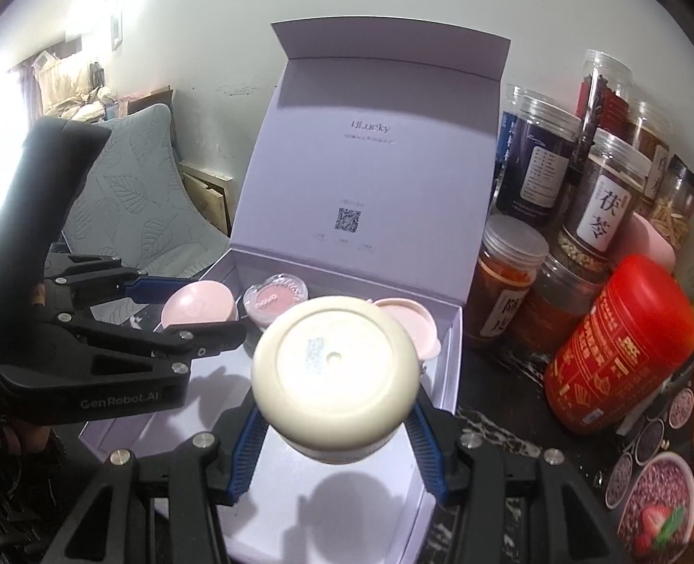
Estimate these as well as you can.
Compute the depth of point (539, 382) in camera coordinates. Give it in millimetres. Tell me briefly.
The distance between the lens and point (539, 382) is 237 mm.
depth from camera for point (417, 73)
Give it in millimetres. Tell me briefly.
Point (417, 73) has a depth from the camera of 227 mm.
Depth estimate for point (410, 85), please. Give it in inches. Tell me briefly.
Looking through the camera, point (410, 85) is about 9.0 in away.
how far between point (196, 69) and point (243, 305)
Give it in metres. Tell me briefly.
Measured in 3D, the distance from point (196, 69) to point (243, 305) is 0.823 m.
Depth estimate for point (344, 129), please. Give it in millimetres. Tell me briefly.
Seen from the camera, point (344, 129) lies at a depth of 242 mm.
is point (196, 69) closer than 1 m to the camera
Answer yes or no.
yes
